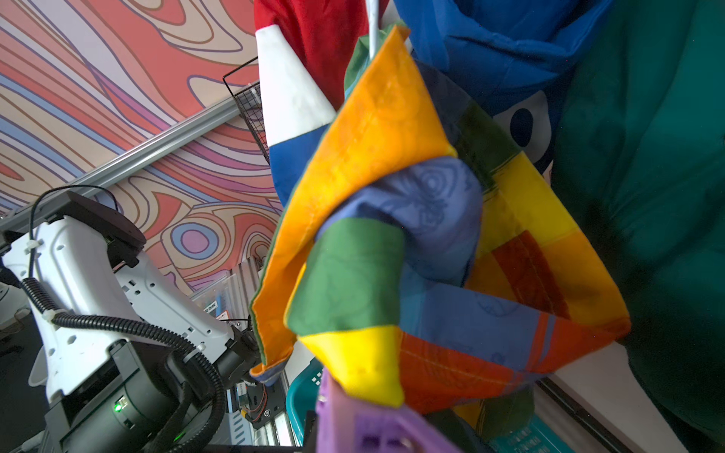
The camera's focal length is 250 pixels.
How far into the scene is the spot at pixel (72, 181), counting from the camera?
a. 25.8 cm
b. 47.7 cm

b.

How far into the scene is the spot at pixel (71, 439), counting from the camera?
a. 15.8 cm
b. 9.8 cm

a.

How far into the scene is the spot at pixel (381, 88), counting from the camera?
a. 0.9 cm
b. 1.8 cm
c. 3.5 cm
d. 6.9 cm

d.

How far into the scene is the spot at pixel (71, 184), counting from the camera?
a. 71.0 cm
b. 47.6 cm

b.

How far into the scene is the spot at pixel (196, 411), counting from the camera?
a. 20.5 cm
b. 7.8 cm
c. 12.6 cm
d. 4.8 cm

b.

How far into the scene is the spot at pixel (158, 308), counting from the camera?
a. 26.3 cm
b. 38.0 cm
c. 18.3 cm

b.

